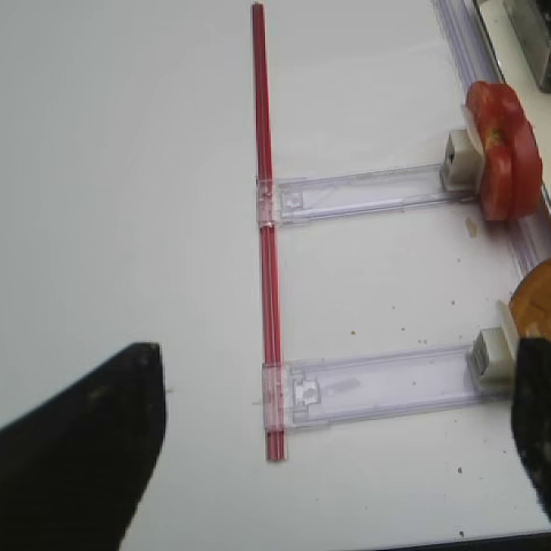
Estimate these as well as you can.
Q: How far left/right must the TCP travel to sit in line with the tomato slice at <496, 188>? Roughly is fine. Reply in plain English.
A: It's 10 centimetres right.
Q: How far away along the pointing direction is the tomato slice at <496, 188> from the gripper fingertips? Roughly is fine. Reply in plain English.
A: The tomato slice at <496, 188> is 22 centimetres ahead.
